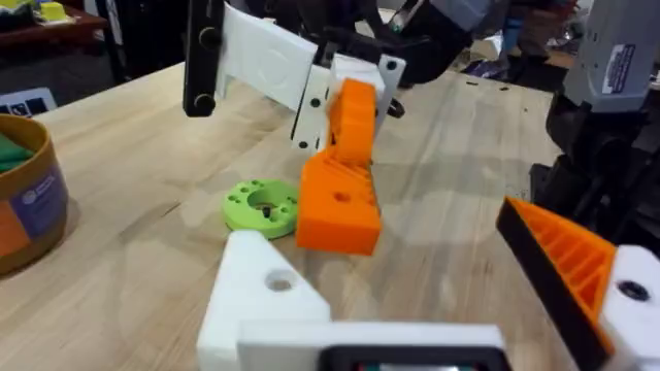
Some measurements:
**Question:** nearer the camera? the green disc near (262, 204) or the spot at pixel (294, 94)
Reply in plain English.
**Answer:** The green disc near (262, 204) and the spot at pixel (294, 94) differ in depth, and the closer of them is the spot at pixel (294, 94).

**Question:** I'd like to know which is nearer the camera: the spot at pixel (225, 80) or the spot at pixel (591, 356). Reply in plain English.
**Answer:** Comparing the spot at pixel (225, 80) with the spot at pixel (591, 356), the nearer to the camera is the spot at pixel (591, 356).

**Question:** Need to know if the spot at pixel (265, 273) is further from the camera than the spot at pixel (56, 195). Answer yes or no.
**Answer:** no

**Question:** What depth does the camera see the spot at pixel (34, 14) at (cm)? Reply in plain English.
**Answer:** The camera is separated from the spot at pixel (34, 14) by 127.0 centimetres.

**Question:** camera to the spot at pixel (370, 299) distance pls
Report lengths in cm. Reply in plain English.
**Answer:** The camera is separated from the spot at pixel (370, 299) by 34.5 centimetres.

